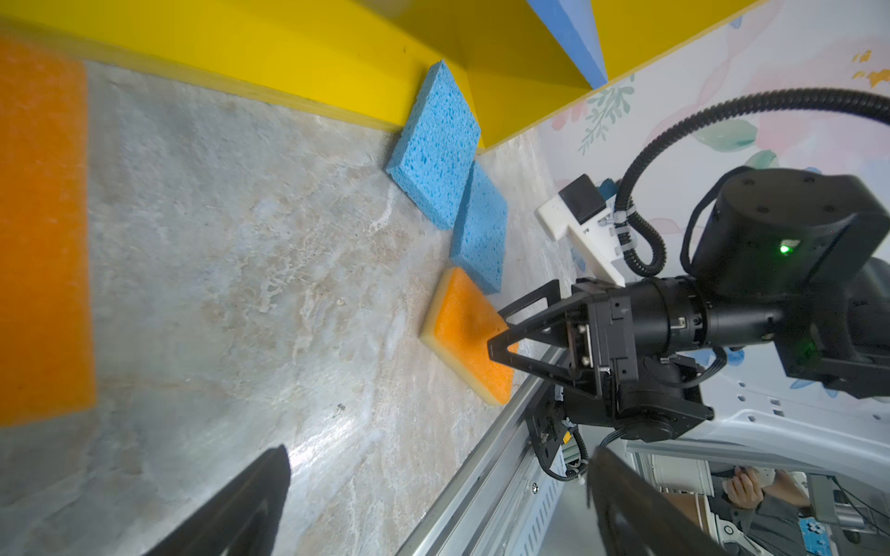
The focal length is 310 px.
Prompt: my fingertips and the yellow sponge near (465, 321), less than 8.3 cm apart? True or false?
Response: False.

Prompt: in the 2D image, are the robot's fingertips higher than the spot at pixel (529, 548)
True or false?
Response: True.

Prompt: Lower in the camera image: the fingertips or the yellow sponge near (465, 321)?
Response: The fingertips.

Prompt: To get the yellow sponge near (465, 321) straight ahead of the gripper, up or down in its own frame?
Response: Down.

